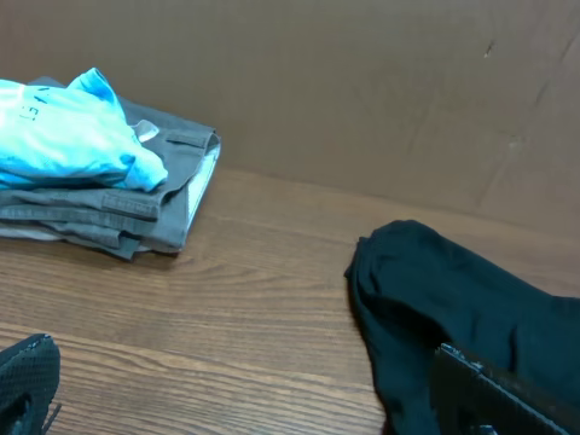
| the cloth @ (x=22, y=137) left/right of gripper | left |
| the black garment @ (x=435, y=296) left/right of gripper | right |
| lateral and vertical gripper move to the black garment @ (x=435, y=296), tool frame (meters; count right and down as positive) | 0.180, 0.161 |
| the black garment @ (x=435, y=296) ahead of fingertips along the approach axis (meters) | 0.235 |
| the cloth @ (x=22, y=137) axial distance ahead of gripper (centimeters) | 25.6 |
